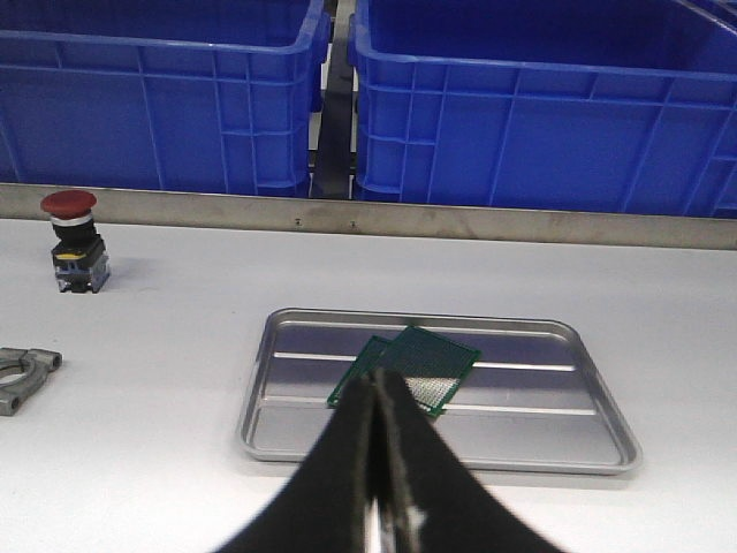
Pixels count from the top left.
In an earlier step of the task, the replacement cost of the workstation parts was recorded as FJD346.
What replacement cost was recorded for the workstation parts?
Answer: The recorded replacement cost was FJD346.
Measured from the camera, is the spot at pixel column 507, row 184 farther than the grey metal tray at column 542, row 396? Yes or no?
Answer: Yes
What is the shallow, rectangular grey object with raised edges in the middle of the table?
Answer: A tray.
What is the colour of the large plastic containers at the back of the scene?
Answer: The large plastic containers are blue.
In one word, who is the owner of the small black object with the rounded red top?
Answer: The owner cannot be determined from the photo.
